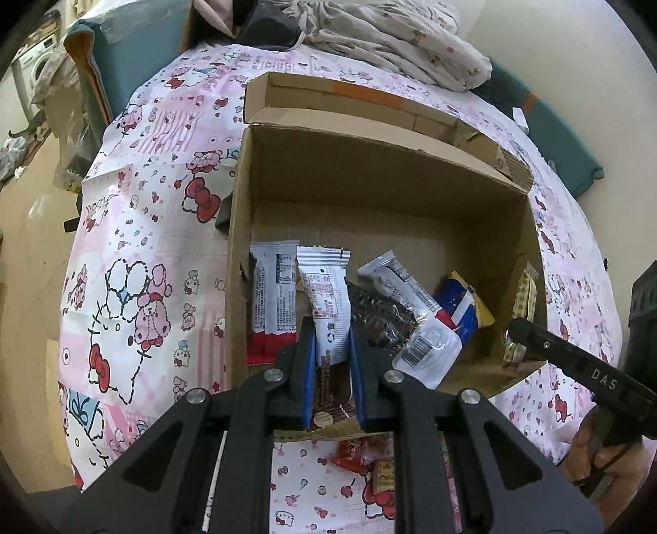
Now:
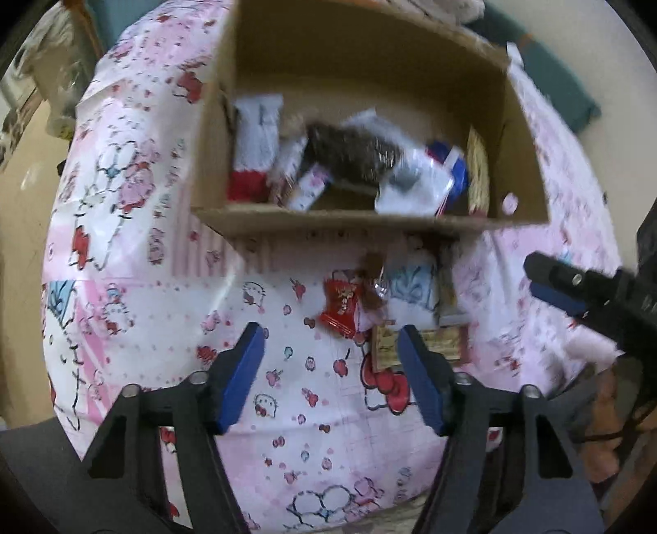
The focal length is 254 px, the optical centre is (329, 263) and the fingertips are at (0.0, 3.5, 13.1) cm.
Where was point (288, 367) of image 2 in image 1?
[304, 493]
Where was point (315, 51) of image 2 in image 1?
[335, 187]
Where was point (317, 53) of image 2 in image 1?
[337, 188]
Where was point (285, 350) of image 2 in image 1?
[301, 481]
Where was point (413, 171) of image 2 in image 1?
[425, 344]
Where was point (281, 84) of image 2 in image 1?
[296, 220]
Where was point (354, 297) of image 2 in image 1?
[361, 443]
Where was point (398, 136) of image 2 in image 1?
[413, 294]
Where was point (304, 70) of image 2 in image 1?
[322, 202]
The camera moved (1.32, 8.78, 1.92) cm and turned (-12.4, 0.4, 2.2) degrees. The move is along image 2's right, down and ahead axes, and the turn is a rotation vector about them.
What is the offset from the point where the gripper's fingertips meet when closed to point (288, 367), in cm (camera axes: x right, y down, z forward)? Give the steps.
In image 1: (304, 493)
Lens distortion: too large to triangulate
Depth by eye ≈ 17.1 cm
Right of the camera ≈ -3.0 cm
Down from the camera ≈ 7.6 cm
Offset = (right, down, depth) - fingertips = (-3.0, 7.6, 17.1) - (0.0, 3.5, 13.1) = (-3.0, 4.1, 4.0) cm
Would the fingertips close on that exact spot? no
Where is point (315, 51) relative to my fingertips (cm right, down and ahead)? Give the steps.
In image 1: (335, 187)
Lens distortion: too large to triangulate
Depth by eye ≈ 17.6 cm
Right of the camera ≈ -1.3 cm
Down from the camera ≈ -19.9 cm
Offset = (right, down, depth) - fingertips = (-1.3, -19.9, 17.6) - (0.0, 3.5, 13.1) = (-1.3, -23.4, 4.5) cm
Would the fingertips close on that exact spot? no
